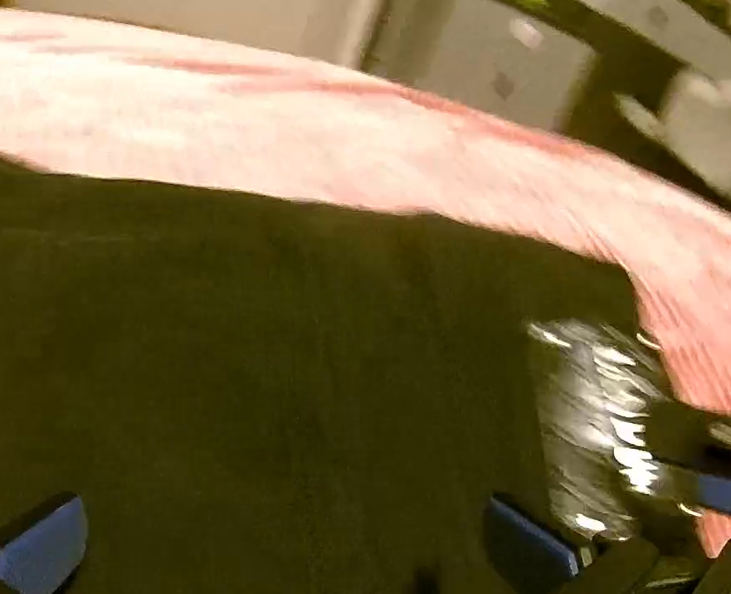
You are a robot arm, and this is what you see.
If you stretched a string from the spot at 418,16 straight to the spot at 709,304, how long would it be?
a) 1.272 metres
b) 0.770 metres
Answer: a) 1.272 metres
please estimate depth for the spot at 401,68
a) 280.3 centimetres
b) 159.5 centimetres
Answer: b) 159.5 centimetres
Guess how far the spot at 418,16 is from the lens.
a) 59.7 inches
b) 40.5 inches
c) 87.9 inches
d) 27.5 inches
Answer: a) 59.7 inches
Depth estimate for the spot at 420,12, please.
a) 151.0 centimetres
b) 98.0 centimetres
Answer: a) 151.0 centimetres
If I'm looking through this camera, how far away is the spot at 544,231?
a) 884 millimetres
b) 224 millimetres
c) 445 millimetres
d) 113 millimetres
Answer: c) 445 millimetres
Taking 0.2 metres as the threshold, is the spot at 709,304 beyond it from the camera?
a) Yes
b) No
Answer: a) Yes
